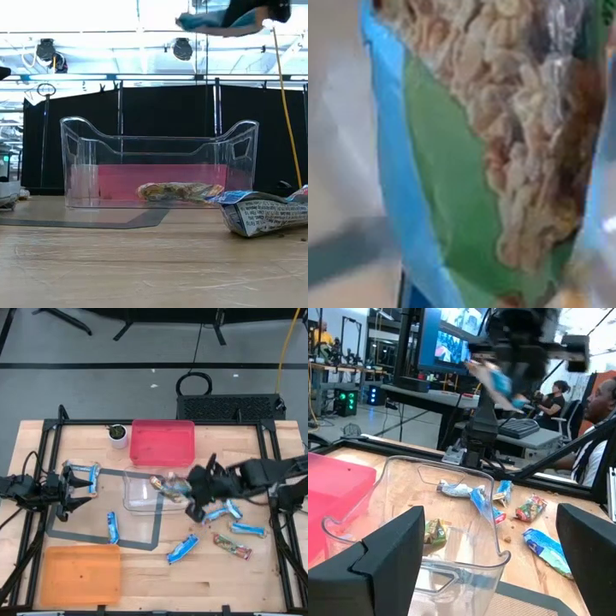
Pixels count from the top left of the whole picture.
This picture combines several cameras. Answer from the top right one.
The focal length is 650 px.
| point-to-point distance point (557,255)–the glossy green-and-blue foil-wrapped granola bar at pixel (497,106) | 2.1 cm. |
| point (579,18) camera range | 8.8 cm. |
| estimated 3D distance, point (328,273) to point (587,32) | 27.9 cm. |
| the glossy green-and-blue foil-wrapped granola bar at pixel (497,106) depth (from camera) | 8.6 cm. |
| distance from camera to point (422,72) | 8.9 cm. |
